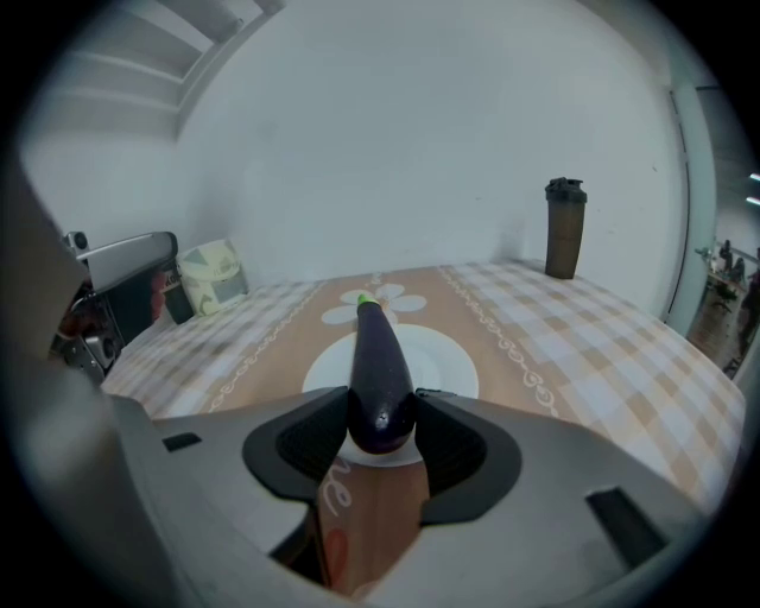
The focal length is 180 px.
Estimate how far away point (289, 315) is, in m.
0.327
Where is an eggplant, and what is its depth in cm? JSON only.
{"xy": [378, 355], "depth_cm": 12.2}
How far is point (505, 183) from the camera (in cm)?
38.6
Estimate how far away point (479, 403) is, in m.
0.076
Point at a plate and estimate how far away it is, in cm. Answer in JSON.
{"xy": [449, 361], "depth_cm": 16.4}
